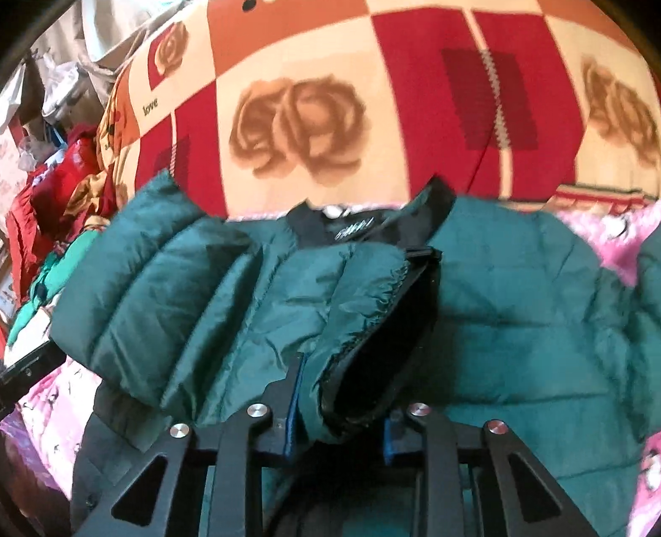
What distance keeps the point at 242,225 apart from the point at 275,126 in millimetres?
145

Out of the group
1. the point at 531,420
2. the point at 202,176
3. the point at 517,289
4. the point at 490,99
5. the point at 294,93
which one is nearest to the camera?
the point at 531,420

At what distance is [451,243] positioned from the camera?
19.3cm

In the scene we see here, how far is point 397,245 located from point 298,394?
0.476ft

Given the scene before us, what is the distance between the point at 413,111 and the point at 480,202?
13.3 centimetres

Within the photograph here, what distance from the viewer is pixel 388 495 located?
0.084 m

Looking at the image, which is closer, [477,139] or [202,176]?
[477,139]

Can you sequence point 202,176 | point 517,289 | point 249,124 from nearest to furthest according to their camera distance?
point 517,289, point 249,124, point 202,176

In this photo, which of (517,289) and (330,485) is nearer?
(330,485)

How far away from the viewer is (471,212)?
20.5 cm

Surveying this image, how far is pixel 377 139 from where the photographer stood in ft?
0.900

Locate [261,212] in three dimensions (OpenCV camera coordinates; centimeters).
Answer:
(-9.5, -7.9, 34.9)

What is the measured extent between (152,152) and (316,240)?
1.510 feet

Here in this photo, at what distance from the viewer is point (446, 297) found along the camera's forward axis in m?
0.163

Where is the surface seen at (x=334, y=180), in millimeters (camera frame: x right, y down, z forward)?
(5, -108, 305)

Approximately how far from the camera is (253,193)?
13.61 inches

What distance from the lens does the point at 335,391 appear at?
0.248 feet

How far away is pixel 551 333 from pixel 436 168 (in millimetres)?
210

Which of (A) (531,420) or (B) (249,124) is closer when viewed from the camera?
(A) (531,420)

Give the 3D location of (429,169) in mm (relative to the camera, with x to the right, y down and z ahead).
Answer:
(110, -114, 264)

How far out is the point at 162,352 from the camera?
126mm

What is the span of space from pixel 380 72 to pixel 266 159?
189 mm

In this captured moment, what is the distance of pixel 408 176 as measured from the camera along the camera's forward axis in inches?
10.83
